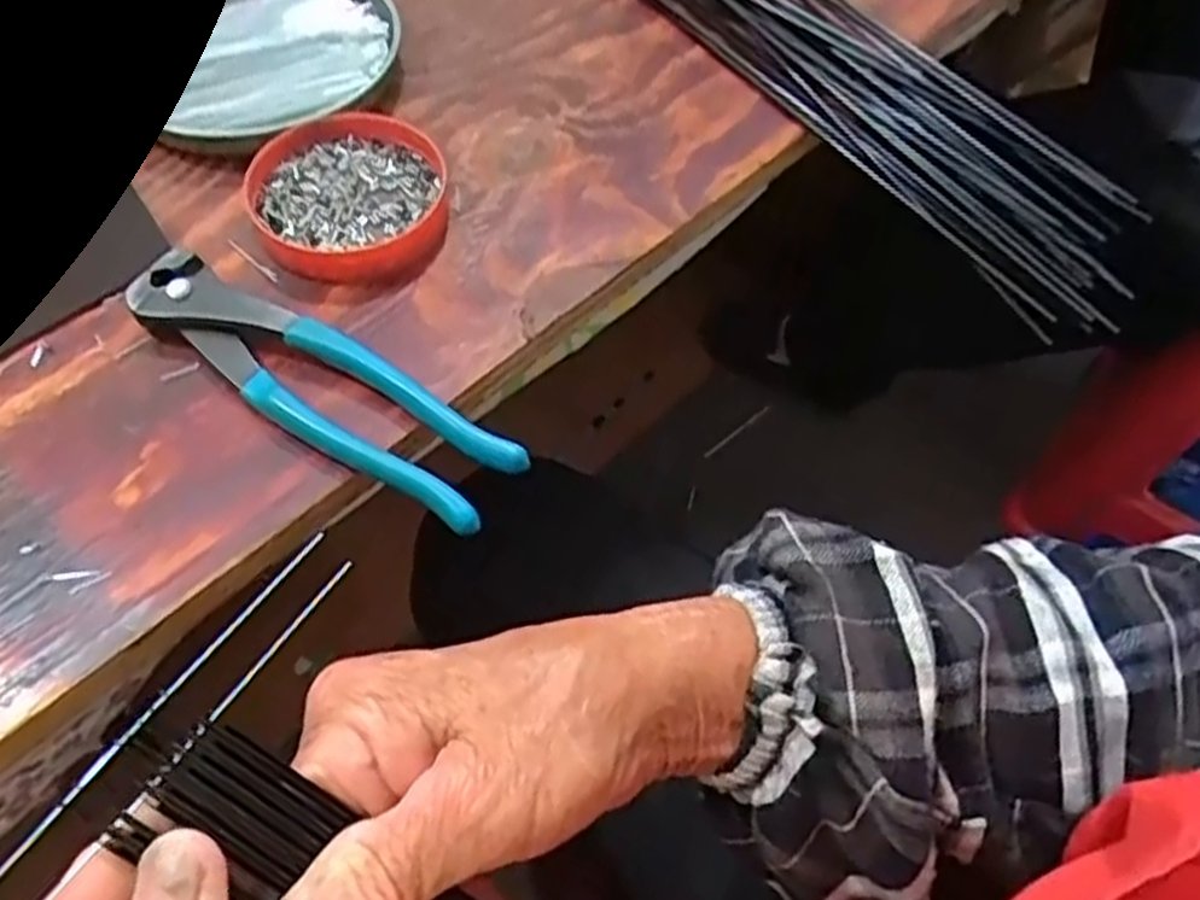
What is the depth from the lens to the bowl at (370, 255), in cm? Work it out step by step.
Edges: (243, 197), (449, 197)
Actual size across the line of sight ~ 8.6 cm
Size in the image = 449 - 243 = 206 px
Focal length ~ 920 px
Depth = focal length * actual size / size in the image = 920 * 8.6 / 206 = 38.4 cm
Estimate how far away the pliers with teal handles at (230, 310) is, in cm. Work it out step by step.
Edges: (126, 292), (478, 513)
Actual size across the line of sight ~ 15.2 cm
Size in the image = sqrt((478 - 126)**2 + (513 - 292)**2) = 416 px
Depth = focal length * actual size / size in the image = 920 * 15.2 / 416 = 33.6 cm
